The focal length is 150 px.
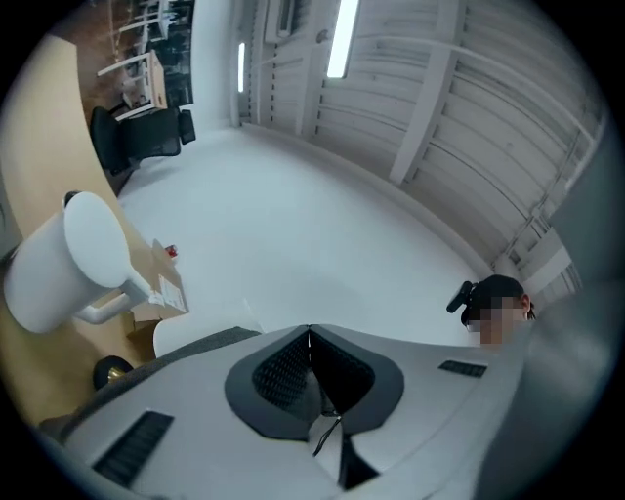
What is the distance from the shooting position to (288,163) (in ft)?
5.220

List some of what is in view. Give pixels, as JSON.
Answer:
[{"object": "thin dark strand", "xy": [326, 436]}]

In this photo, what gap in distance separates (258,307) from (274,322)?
0.093m

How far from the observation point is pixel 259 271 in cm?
65.4

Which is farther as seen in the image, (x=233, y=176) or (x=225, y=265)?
(x=233, y=176)

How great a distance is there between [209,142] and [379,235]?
3477 millimetres

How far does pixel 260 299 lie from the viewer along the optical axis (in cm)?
57.1

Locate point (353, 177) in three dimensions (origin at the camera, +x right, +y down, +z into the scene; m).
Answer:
(0.483, -0.838, 1.585)

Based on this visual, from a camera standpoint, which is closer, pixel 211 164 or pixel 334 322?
pixel 334 322

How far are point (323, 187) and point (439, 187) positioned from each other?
1253 millimetres

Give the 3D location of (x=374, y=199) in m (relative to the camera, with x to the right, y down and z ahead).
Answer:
(0.598, -0.468, 1.298)

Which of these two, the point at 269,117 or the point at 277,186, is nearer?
the point at 277,186

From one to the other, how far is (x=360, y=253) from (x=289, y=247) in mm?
407

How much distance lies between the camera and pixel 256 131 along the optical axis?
3.020 meters

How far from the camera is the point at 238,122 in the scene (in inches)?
139.83

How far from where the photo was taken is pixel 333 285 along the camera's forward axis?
0.666 meters

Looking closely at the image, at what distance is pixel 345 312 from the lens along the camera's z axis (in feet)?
1.934

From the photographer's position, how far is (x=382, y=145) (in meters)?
1.532
